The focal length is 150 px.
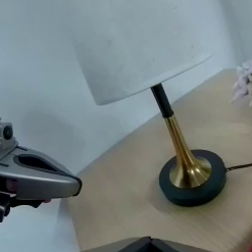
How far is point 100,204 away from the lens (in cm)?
34.1

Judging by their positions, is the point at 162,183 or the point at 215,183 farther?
the point at 162,183

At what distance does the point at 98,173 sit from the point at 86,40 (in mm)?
410

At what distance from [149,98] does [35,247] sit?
802mm

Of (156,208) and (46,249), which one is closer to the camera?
(156,208)

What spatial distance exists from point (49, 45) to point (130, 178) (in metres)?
0.49

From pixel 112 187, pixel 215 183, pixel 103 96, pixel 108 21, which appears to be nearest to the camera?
pixel 108 21

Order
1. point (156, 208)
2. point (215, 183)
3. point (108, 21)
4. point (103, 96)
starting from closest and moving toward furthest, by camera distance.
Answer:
point (108, 21)
point (103, 96)
point (215, 183)
point (156, 208)

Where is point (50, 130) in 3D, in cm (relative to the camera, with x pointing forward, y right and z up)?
(51.1, -25.3, -0.7)

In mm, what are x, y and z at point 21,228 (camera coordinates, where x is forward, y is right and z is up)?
(479, -431, -370)

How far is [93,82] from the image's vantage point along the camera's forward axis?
0.16 metres

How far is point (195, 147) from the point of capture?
0.35 meters

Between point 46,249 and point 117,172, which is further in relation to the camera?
point 46,249

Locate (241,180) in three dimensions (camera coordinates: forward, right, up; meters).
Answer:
(0.209, 0.200, -0.088)

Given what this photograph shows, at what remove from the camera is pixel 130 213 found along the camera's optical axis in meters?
0.27

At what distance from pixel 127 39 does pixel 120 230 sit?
292 millimetres

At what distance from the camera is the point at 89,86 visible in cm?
17.0

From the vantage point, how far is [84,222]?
31.4cm

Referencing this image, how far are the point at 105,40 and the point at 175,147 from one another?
0.18 m

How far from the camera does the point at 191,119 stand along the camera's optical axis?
0.47m

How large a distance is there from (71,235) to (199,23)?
1.18 m

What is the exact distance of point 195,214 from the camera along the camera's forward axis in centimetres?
20.3

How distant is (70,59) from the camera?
0.51 meters
